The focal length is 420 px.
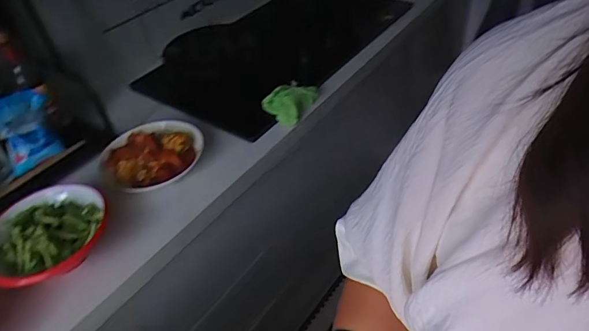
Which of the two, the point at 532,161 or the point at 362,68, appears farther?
the point at 362,68

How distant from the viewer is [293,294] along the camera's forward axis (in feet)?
4.328

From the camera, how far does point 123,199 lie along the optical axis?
30.61 inches

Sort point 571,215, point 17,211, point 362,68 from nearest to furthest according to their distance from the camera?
point 571,215
point 17,211
point 362,68

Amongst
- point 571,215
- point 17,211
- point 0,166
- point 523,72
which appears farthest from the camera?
point 0,166

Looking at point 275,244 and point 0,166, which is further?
point 275,244

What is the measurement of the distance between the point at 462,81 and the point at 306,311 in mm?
1273

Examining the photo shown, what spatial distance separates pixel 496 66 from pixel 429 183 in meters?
0.078

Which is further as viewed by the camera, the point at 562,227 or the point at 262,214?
the point at 262,214

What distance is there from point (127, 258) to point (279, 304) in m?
0.599

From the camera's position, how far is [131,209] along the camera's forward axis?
2.595 ft

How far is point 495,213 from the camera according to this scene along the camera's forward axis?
0.717 ft

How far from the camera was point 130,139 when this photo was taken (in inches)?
35.52

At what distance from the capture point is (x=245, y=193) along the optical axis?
89.6 cm

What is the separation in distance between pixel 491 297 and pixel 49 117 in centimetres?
97.3

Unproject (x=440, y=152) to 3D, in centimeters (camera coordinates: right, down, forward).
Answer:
(8.8, -0.8, 25.5)

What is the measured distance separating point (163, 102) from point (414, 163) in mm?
939

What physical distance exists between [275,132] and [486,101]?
0.700 meters

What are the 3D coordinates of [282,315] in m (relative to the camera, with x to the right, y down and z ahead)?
(-0.038, 0.460, 1.298)

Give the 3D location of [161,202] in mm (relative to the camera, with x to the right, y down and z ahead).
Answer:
(-253, 70, 811)

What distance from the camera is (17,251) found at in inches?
26.52

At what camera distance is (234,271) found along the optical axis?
3.310 feet

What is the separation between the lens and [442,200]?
250mm
